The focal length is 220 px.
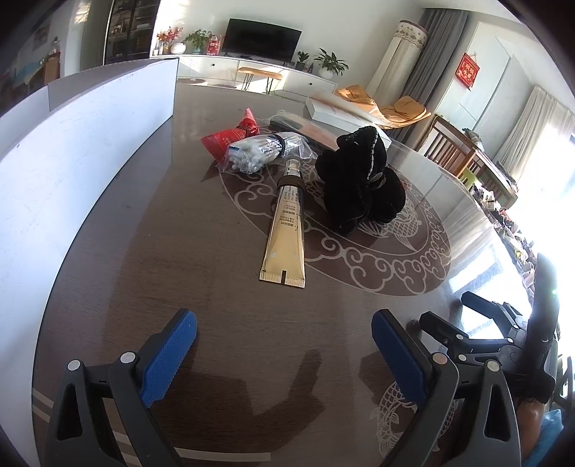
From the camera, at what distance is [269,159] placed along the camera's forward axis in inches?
8.77

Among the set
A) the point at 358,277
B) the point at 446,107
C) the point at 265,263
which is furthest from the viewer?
the point at 446,107

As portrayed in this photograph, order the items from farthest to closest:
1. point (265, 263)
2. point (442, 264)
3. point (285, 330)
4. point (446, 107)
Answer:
point (446, 107)
point (442, 264)
point (265, 263)
point (285, 330)

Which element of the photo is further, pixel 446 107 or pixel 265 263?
pixel 446 107

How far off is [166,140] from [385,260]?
0.30m

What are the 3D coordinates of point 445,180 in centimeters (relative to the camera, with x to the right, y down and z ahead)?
(50.1, -21.2, 51.8)

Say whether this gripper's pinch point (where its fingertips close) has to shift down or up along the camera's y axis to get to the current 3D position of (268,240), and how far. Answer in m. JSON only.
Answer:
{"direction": "up", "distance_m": 0.042}

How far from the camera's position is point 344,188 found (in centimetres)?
19.4

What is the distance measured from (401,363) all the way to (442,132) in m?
2.65

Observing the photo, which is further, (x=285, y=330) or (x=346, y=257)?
(x=346, y=257)

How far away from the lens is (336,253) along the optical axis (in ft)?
0.64

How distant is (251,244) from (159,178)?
0.12 metres

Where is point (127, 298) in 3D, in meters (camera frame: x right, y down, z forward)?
(-0.101, 0.032, 0.118)

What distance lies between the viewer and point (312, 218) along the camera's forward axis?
212mm

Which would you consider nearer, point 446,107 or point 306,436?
point 306,436

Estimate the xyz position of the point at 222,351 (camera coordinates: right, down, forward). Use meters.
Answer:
(-0.035, 0.061, 0.119)

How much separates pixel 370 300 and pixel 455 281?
6.68 inches

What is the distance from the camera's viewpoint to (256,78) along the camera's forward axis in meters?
1.98

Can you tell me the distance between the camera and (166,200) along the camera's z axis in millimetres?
175

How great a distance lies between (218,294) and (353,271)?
0.11 m

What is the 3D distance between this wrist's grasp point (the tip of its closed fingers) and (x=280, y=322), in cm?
1.8

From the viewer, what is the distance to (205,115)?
30.2 cm

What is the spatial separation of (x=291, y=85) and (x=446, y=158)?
196.4cm

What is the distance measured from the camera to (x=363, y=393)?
0.12 m

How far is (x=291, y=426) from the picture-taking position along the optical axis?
101 millimetres

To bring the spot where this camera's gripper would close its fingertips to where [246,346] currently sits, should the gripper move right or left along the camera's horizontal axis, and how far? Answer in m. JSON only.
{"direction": "left", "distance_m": 0.021}

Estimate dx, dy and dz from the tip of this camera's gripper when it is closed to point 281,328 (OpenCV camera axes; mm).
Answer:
(0, 17, 9)
